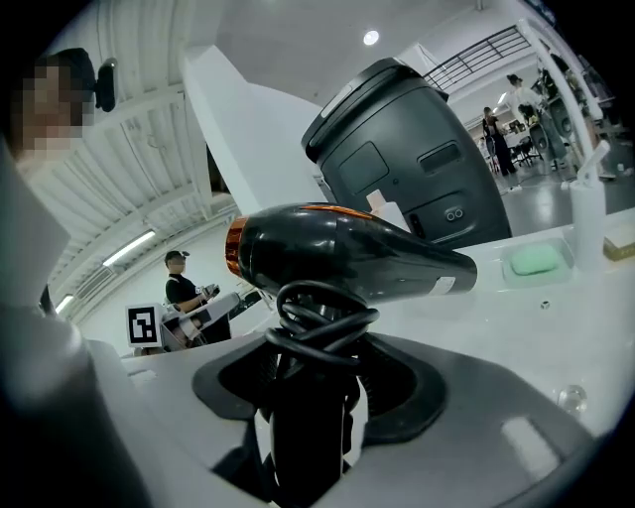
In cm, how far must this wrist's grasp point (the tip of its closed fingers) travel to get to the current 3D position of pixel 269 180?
45.6

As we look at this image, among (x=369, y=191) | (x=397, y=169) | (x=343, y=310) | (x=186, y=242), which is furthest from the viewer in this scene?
(x=186, y=242)

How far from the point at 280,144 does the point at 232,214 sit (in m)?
3.789

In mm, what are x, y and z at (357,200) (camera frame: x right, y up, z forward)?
(152, 202, 510)

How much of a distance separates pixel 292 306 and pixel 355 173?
0.512 m

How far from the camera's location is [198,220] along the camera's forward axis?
3.180 m

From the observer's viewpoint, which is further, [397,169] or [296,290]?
[397,169]

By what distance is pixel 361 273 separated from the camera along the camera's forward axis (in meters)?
0.096

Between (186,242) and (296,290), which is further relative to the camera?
(186,242)

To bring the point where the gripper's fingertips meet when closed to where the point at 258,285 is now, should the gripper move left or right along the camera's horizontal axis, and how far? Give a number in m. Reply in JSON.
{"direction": "left", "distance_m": 0.034}

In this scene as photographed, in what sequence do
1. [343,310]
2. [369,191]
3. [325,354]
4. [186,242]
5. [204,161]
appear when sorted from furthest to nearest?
[186,242] > [204,161] > [369,191] > [343,310] > [325,354]

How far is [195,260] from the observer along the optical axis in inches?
123.00

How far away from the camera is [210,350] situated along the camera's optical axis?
64mm

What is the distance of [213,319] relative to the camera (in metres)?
0.198

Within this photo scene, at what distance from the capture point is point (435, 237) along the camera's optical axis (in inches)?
15.25

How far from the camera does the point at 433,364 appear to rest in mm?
51

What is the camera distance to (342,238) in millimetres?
93

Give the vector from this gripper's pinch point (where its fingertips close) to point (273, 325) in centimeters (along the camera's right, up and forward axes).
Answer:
(-15.0, -20.4, 41.3)

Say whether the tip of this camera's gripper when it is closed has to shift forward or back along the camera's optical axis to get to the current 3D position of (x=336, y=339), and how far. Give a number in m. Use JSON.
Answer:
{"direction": "back", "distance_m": 0.022}

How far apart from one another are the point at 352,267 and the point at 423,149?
45.7cm

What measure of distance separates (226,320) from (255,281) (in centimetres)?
20.0

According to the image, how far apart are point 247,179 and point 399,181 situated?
451 millimetres

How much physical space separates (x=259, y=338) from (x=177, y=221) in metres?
4.096

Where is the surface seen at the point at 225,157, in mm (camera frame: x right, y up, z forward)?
(-309, 344, 415)

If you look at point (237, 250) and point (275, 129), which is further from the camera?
point (275, 129)

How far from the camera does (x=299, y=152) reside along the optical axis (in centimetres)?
50.9

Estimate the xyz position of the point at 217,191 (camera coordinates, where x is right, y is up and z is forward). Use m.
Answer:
(-1.914, 1.278, 2.505)
